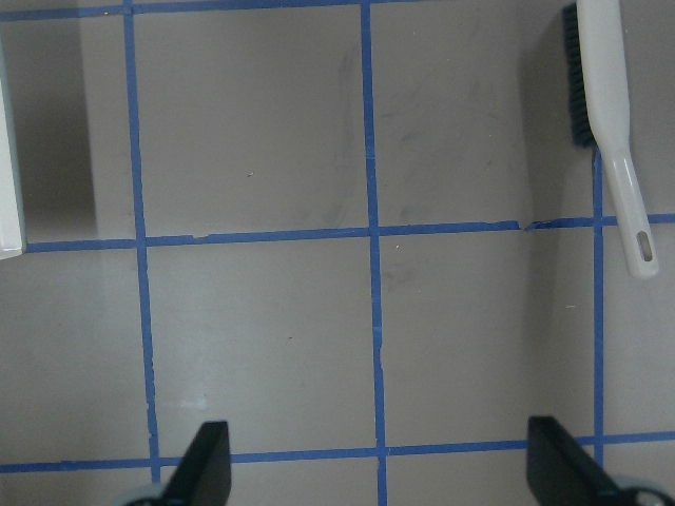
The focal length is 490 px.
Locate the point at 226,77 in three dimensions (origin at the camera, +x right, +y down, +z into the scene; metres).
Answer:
(-0.115, -0.182, 0.501)

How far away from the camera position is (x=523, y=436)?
1.738 ft

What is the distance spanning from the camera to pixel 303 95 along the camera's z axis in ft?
1.651

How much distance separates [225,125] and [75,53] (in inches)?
6.64

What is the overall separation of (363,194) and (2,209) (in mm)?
330

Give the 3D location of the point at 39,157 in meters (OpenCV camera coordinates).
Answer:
(-0.309, -0.101, 0.504)

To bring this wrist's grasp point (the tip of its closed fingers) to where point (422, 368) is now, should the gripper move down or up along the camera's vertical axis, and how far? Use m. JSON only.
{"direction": "down", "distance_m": 0.063}

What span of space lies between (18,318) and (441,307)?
1.466 feet

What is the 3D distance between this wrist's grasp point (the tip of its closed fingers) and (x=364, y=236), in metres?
0.362

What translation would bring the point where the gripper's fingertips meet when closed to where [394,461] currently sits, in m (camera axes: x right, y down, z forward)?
(0.049, 0.165, 0.369)

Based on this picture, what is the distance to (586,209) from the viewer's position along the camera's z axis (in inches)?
20.27

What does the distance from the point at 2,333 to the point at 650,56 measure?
73.8 cm

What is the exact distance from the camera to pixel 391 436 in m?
0.528

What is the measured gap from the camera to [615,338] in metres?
0.524

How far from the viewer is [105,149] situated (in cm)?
50.4

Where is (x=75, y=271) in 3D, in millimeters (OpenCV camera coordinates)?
(-276, 17, 512)

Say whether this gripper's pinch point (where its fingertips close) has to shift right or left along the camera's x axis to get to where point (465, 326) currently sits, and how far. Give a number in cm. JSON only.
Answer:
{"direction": "right", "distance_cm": 12.3}

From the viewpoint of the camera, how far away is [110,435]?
0.524m

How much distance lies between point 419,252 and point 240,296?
19.3cm

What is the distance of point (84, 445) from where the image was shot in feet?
1.721

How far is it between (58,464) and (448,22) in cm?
62.3

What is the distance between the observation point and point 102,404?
52.2 cm
